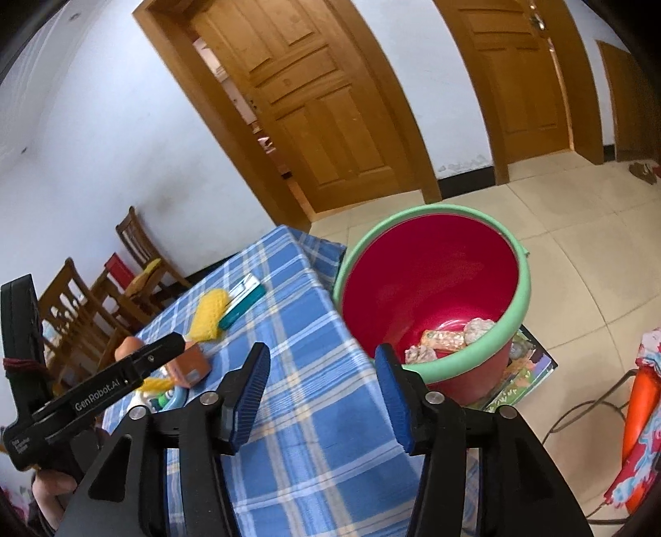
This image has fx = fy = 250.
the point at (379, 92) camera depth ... 41.7 in
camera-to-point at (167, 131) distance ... 43.8 in
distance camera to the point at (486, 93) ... 30.8 in
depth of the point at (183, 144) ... 46.4 in
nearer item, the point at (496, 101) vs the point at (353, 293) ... the point at (353, 293)
